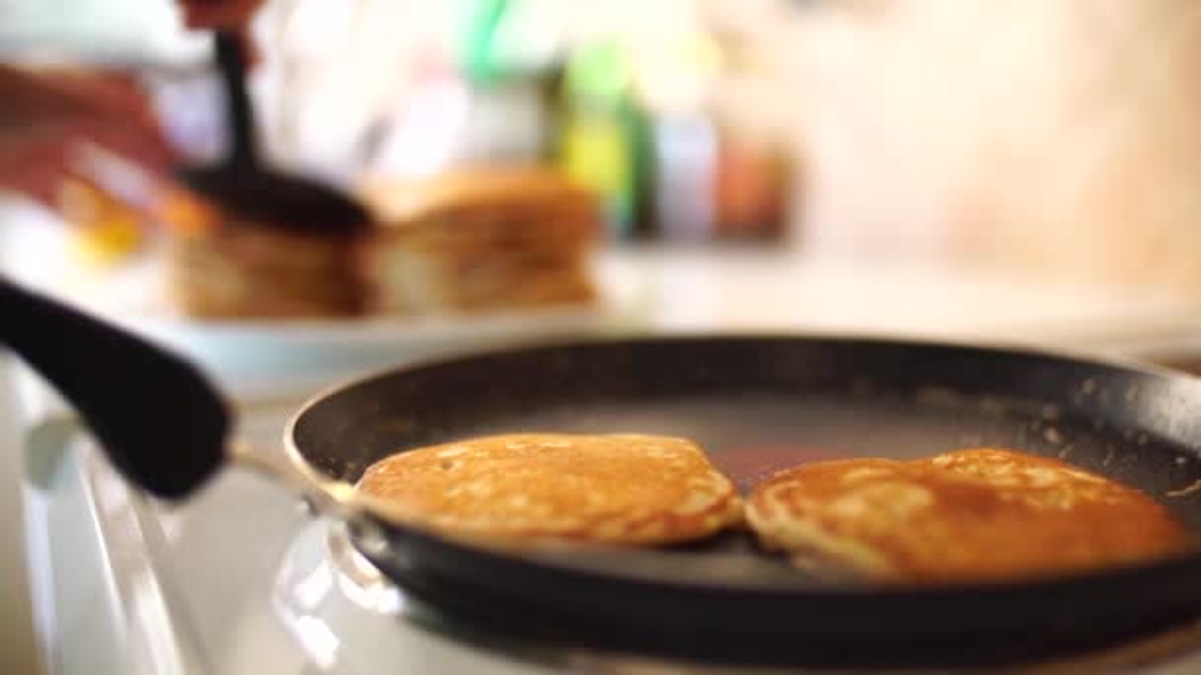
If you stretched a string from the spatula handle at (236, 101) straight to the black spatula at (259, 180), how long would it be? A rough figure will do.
8 centimetres or so.
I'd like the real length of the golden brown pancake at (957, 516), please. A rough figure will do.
Best guess, 12 centimetres.
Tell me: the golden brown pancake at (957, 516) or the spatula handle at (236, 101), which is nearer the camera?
the golden brown pancake
